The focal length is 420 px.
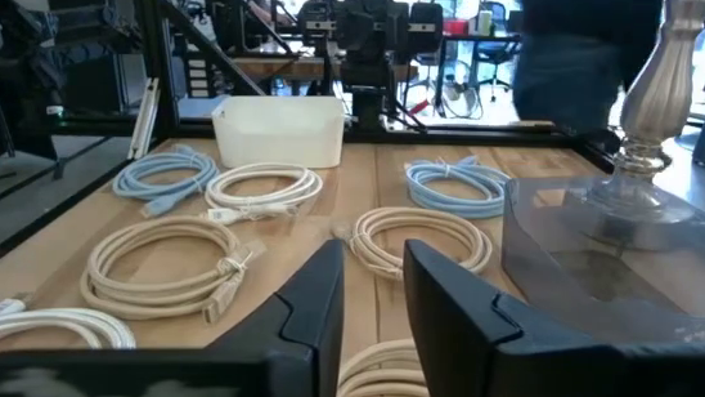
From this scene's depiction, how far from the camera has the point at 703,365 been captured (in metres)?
0.036

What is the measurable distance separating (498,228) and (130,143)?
0.582 meters

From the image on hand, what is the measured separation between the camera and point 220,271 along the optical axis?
1.174 feet

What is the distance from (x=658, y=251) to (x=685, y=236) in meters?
0.031

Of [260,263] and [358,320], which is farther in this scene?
[260,263]

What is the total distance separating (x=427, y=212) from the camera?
48.2 cm

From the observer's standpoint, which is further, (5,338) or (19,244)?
(19,244)

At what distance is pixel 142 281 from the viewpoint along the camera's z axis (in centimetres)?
37.4

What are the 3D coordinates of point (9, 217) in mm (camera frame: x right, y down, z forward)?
(-1754, 96, 2075)

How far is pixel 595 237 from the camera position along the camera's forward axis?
45.1 cm

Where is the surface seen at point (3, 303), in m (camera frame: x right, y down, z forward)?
(-0.284, 0.085, 0.330)

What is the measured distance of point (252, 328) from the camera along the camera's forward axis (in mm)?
63

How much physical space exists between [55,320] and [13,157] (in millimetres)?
3273

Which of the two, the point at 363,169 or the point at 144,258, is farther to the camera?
the point at 363,169

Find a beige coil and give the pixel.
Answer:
(422, 235)

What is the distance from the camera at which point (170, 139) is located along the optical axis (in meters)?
0.730

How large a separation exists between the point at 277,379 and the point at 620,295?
0.426 metres

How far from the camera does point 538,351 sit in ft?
0.185
